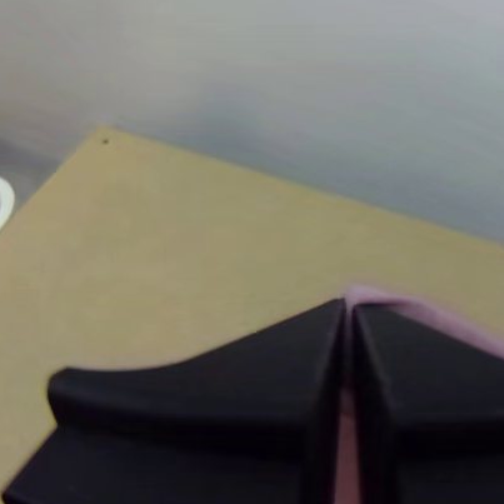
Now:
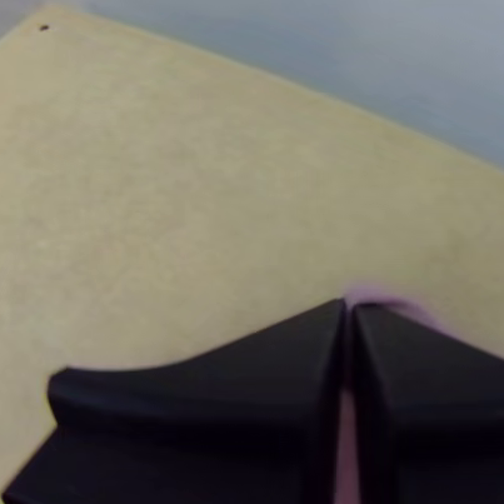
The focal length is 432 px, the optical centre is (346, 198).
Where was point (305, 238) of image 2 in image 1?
[264, 237]
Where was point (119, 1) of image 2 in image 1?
[142, 126]
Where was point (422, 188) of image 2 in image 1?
[320, 215]
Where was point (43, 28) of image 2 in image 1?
[104, 142]
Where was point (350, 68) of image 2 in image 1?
[281, 160]
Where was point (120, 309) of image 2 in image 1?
[186, 266]
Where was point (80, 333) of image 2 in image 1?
[168, 276]
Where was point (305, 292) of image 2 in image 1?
[266, 257]
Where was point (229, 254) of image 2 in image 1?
[231, 244]
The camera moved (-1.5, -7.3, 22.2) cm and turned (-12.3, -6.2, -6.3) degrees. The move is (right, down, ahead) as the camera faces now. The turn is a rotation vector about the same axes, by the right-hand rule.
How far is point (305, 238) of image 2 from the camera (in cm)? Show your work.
In image 1: (264, 237)
Lens distortion: small
With the camera's turn undone = (264, 237) rotated by (12.3, 6.2, 6.3) degrees = (313, 137)
Disparity in y = 137 − 238 = -101 px
Pixels from centre = 137 − 198 = -61 px
Depth = (focal length × move down − pixels from centre × move ahead) / disparity = (432 × (-7.3) − (-61) × 22.2) / (-101) = (-3153.6 − (-1354.2)) / (-101) = -1799.4 / (-101) = 17.8 cm
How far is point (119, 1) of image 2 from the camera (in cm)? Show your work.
In image 1: (142, 126)
Lens distortion: too large to triangulate
Depth by eye ≈ 27.5 cm
